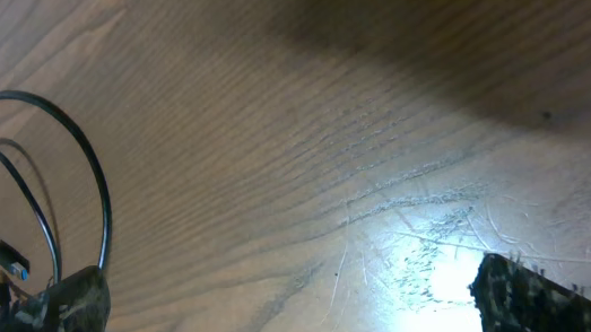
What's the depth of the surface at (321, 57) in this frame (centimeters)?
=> 17.0
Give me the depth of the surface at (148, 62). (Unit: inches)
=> 8.2
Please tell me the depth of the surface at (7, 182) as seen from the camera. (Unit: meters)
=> 0.284
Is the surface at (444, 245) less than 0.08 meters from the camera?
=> no
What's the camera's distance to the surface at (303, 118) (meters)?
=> 0.180
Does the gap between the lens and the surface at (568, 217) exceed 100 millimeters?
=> yes
